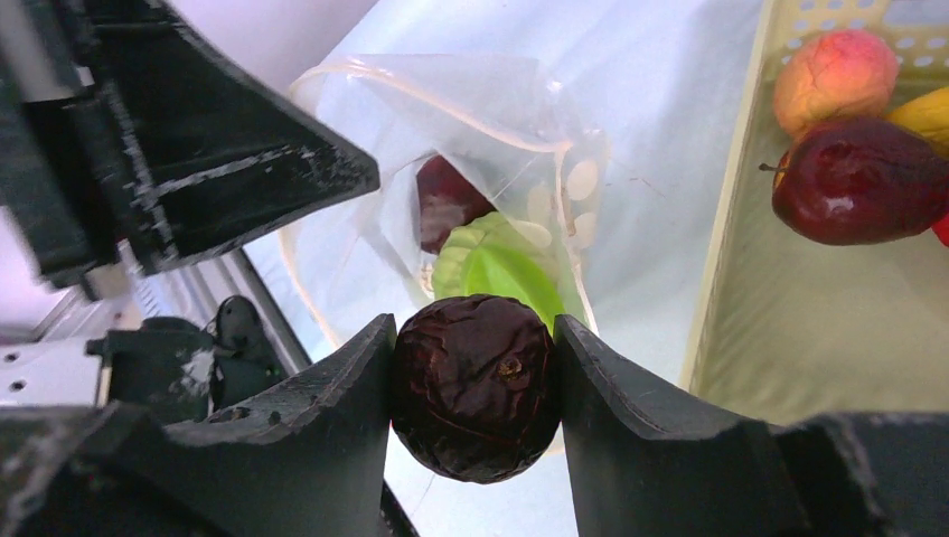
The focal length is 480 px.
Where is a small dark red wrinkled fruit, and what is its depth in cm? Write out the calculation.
Position in the image: (476, 380)
Edges: (475, 295), (475, 481)
Span in the image = 481 - 295 = 186 px
Real span ~ 4.6 cm
Distance = focal length * real span / span in the image = 480 * 4.6 / 186 = 11.9 cm
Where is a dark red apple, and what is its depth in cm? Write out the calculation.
Position in the image: (861, 178)
Edges: (860, 118), (860, 243)
Span in the image = 243 - 118 = 125 px
Real span ~ 7.0 cm
Distance = focal length * real span / span in the image = 480 * 7.0 / 125 = 26.9 cm
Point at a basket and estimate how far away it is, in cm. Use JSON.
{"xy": [818, 338], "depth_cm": 29.9}
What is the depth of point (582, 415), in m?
0.07
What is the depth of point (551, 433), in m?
0.07
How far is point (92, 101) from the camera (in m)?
0.11
